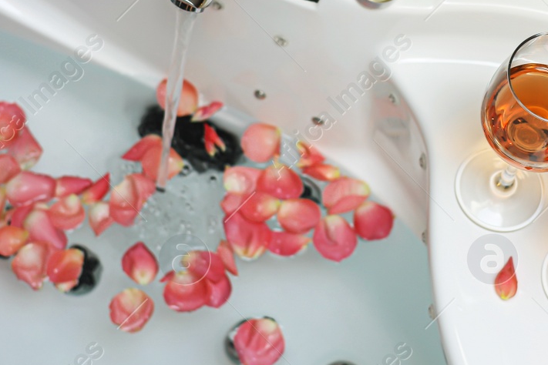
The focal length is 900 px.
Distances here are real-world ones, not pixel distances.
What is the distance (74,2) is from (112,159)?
22cm

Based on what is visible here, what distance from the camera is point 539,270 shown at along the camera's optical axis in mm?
810

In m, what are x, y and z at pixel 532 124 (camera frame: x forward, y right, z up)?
(0.70, 0.20, 0.05)

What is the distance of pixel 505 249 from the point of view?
82 centimetres

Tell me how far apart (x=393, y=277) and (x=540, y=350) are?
13.4 inches

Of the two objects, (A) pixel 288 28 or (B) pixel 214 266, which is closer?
(A) pixel 288 28

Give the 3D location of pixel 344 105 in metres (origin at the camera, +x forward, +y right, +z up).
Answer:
(1.01, 0.08, 0.09)

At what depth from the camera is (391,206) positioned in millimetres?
1091

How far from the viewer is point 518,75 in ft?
2.47

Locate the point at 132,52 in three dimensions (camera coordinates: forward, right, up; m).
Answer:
(1.13, -0.17, 0.16)

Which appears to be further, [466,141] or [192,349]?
[192,349]

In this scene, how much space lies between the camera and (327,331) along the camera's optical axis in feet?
3.71

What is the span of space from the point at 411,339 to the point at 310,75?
349 mm

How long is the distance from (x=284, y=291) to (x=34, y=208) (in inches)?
13.0

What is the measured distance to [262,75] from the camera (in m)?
1.05

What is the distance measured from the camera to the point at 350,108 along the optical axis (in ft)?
3.33

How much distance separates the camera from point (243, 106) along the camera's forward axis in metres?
1.13

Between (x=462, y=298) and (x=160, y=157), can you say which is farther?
(x=160, y=157)

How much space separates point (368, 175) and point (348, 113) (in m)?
0.10

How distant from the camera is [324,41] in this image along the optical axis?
927mm
